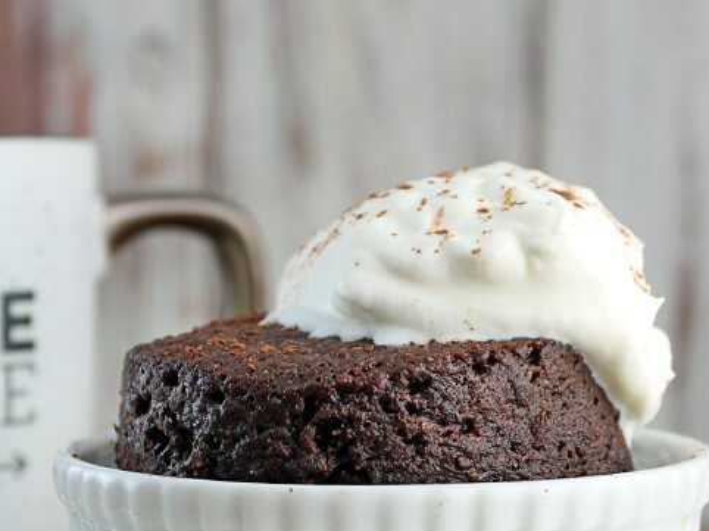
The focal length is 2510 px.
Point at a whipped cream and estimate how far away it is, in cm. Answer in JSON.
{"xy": [489, 277], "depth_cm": 35.2}
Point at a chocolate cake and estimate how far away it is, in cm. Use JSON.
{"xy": [362, 409], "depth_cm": 34.1}
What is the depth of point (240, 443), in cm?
34.5
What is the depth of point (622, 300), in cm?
35.6
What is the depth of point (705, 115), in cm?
56.6
